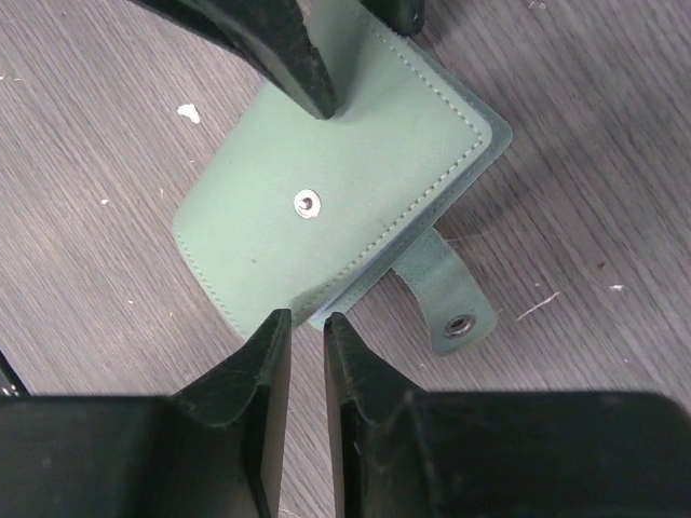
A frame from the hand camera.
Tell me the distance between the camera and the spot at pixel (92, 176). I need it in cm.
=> Approximately 20.8 cm.
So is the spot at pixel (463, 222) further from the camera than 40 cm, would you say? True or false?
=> false
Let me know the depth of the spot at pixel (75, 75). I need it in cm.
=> The spot at pixel (75, 75) sits about 19.8 cm away.
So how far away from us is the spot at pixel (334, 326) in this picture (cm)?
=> 12.7 cm from the camera.
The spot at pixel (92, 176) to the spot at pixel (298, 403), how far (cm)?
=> About 14.1 cm.
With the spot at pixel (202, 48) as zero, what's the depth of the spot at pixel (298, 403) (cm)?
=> Close to 2.9 cm.
